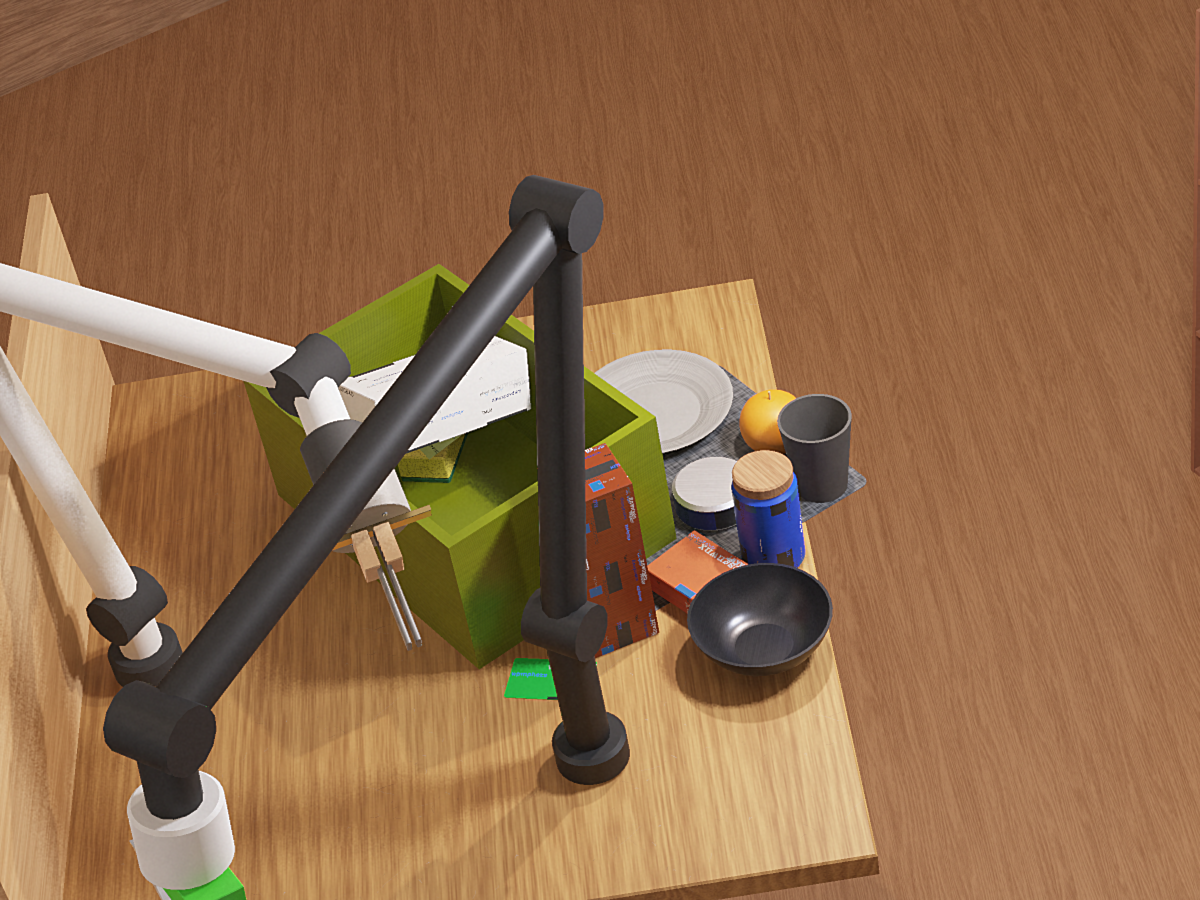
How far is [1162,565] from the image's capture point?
11.563 ft

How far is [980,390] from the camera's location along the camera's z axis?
3.85 m

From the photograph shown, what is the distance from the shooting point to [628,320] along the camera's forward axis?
9.719ft

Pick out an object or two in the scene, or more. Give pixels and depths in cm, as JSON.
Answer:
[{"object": "can", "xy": [705, 494], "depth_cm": 266.6}, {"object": "jar", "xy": [767, 509], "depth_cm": 254.0}]

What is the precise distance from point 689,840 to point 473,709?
0.937 feet

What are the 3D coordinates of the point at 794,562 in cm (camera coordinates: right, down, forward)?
(19.8, 11.4, 259.9)

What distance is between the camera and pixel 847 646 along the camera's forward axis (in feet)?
11.47

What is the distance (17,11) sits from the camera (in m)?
4.83

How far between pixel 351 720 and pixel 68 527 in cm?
33.8

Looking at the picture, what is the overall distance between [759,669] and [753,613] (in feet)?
0.38

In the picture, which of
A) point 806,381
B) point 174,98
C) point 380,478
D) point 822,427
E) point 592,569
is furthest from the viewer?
point 174,98

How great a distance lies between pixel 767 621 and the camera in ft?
8.39

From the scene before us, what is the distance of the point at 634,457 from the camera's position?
2571 millimetres

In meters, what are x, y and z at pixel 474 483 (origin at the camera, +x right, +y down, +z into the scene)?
(-0.137, 0.036, 2.781)

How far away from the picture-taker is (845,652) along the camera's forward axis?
3487 mm

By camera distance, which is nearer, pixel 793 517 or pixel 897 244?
pixel 793 517

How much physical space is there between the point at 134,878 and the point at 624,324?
0.90 meters

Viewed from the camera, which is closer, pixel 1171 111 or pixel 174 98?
pixel 1171 111
